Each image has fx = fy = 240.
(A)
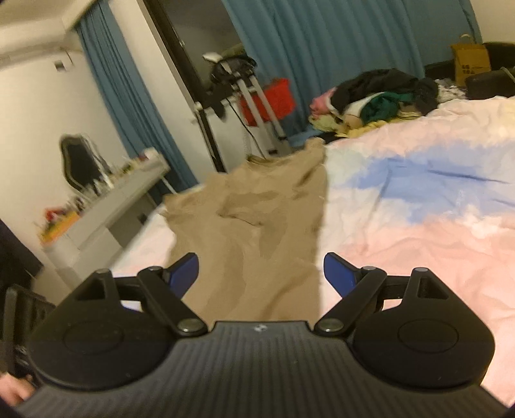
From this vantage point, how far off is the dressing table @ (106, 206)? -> 1.31 meters
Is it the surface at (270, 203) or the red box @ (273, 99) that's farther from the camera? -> The red box @ (273, 99)
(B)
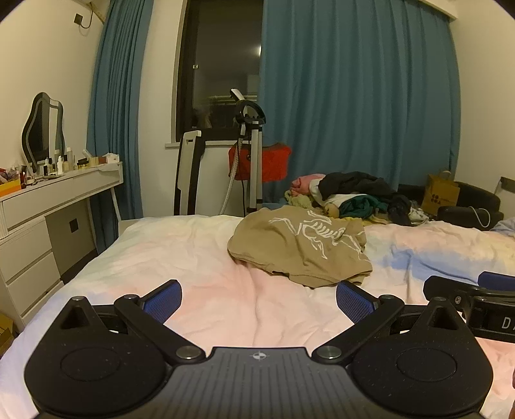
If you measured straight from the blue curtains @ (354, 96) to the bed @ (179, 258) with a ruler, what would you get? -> 1.62 meters
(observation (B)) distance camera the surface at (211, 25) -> 1.57 meters
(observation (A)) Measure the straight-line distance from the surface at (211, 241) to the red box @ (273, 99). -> 0.99 meters
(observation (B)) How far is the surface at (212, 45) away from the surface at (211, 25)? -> 0.24 meters
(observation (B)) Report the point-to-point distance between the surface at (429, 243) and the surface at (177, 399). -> 0.81 meters
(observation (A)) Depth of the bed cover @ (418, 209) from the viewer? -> 0.30 meters
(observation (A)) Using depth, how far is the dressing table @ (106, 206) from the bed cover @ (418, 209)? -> 1.60 meters
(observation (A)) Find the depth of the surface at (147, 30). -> 1.57 meters
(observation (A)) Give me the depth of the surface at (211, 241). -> 0.45 meters
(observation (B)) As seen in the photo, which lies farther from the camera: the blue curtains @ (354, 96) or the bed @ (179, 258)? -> The blue curtains
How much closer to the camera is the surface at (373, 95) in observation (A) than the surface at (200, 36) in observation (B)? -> 0.63 meters
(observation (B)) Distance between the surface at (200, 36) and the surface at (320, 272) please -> 2.24 meters
